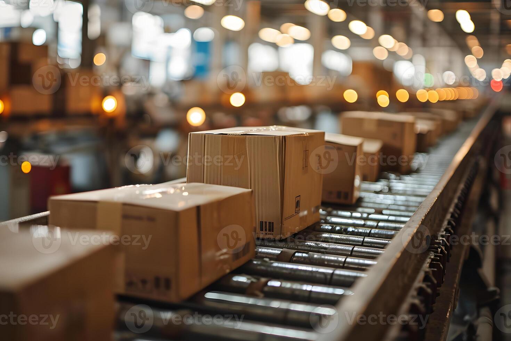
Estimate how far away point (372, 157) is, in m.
4.188
